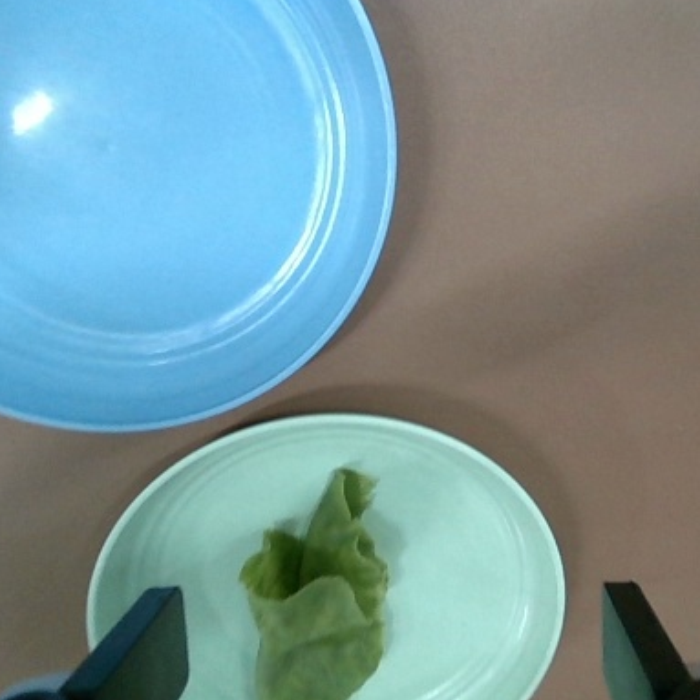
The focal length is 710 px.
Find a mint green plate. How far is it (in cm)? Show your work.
Location: (465, 540)
Edge pixels: (90, 593), (563, 593)
Size in pixels = 563 - 90 = 473 px
Physical size ~ 19.2 cm
Depth = focal length * physical size / size in pixels = 710 * 19.2 / 473 = 28.8 cm
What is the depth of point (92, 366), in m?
0.26
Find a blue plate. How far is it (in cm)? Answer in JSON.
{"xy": [123, 110], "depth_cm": 24.2}
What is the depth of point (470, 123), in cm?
26.1
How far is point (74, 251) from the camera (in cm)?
25.5
